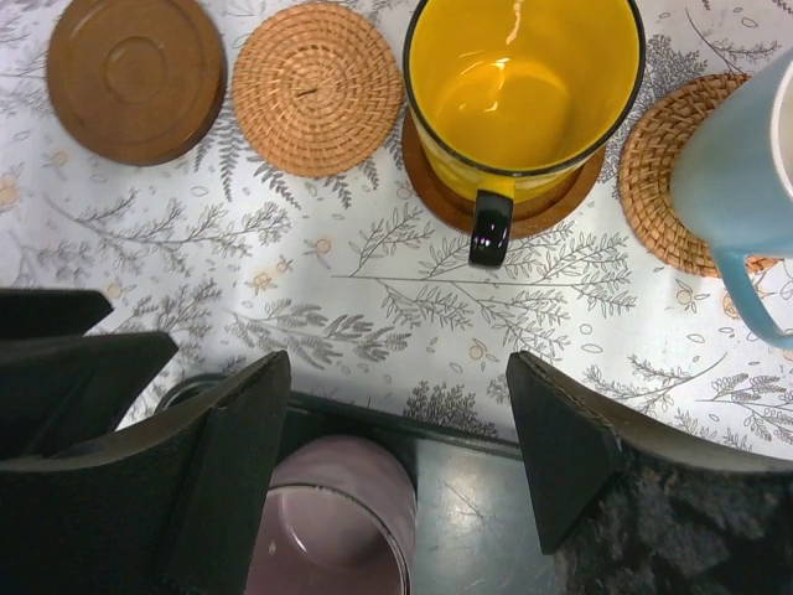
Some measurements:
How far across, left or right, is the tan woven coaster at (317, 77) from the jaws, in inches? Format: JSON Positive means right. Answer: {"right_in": -1.9}
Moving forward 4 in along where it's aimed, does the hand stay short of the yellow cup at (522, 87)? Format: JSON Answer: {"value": true}
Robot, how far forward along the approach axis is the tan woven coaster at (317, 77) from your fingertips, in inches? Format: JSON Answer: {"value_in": 7.6}
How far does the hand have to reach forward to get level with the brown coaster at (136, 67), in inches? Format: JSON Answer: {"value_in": 8.2}
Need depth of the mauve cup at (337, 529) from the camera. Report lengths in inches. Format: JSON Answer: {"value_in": 11.1}
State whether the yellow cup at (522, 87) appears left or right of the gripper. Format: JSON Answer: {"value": "right"}
